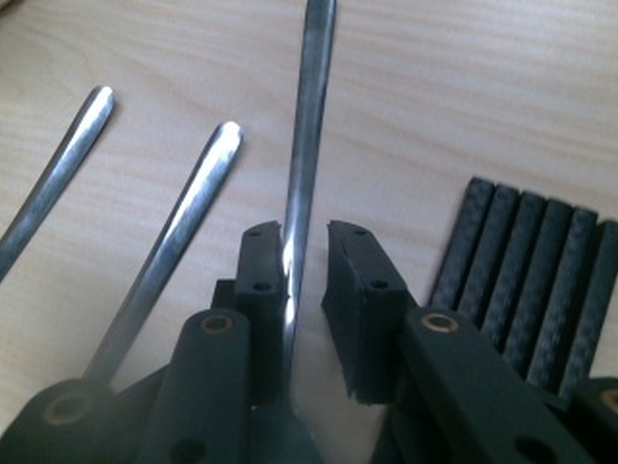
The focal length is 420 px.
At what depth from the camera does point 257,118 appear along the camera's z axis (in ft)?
0.430

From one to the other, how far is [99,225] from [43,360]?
0.130ft

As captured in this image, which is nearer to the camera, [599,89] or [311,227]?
[311,227]

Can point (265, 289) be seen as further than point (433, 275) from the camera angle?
No

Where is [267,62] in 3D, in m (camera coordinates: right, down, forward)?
(-0.014, -0.056, 0.139)

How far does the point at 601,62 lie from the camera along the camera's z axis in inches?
5.45

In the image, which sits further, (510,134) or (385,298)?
(510,134)

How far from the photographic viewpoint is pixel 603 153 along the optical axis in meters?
0.127

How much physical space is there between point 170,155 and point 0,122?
0.062 m

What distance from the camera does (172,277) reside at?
0.114 metres

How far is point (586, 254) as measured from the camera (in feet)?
0.372

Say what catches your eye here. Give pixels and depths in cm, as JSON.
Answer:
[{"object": "black ribbed strip", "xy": [530, 285], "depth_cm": 11.0}]

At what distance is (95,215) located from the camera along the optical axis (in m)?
0.120

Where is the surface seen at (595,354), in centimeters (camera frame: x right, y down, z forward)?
(6.9, 3.0, 10.8)

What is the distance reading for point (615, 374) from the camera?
0.107 metres

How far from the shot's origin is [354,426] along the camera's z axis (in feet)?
0.334

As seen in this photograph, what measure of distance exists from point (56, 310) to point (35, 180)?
0.142 feet

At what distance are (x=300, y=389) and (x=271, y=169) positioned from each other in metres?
0.062
